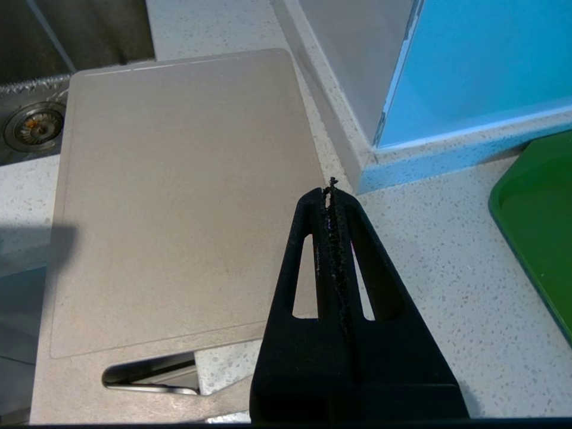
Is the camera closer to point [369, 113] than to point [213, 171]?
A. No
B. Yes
B.
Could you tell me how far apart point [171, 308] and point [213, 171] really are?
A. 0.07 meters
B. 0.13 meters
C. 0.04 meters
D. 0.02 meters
B.
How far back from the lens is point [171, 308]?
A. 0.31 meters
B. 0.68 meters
A.
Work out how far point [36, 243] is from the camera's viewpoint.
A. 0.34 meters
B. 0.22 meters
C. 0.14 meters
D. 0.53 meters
A.
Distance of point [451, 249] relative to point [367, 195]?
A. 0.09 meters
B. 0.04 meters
A.
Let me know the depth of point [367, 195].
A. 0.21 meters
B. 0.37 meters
B.
